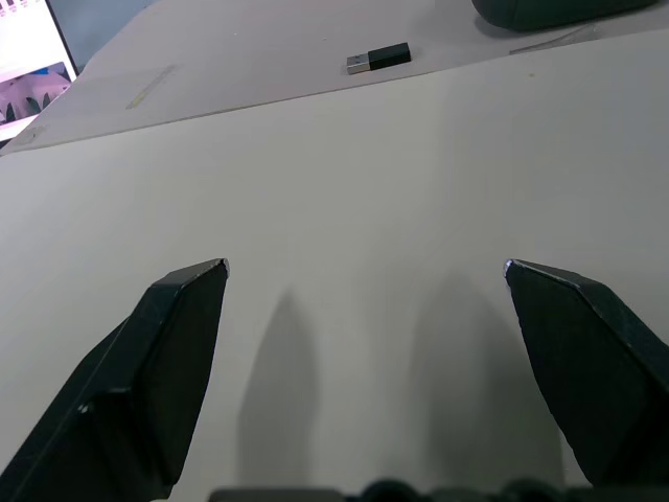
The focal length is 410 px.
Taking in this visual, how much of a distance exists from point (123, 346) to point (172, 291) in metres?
0.013

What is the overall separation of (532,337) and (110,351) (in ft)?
0.262

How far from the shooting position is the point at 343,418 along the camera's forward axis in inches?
3.96

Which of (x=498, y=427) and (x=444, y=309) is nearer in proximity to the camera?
(x=498, y=427)

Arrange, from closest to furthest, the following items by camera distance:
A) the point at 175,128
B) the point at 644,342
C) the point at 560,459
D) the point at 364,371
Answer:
the point at 644,342 < the point at 560,459 < the point at 364,371 < the point at 175,128

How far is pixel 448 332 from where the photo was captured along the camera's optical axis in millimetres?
109

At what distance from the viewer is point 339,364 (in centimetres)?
11.1

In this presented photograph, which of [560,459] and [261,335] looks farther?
[261,335]

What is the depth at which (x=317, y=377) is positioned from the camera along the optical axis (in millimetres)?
110

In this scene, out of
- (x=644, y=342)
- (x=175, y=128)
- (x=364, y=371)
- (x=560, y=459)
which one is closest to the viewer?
(x=644, y=342)

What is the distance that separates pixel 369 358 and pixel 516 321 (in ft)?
0.129

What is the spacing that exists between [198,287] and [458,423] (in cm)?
6.5

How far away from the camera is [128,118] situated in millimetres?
276

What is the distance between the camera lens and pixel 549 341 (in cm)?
8.1

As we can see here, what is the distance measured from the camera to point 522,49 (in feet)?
0.666

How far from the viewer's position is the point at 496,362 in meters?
0.100

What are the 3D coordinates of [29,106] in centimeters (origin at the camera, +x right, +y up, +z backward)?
(-54.1, 26.0, -71.1)

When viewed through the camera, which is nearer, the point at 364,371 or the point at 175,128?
the point at 364,371

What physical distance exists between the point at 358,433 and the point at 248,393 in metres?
0.032

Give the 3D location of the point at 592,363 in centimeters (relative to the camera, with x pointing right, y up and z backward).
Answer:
(4.4, -1.9, -6.9)

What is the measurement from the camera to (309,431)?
3.94 inches

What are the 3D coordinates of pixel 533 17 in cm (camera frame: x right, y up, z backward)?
(9.5, 11.4, -19.5)
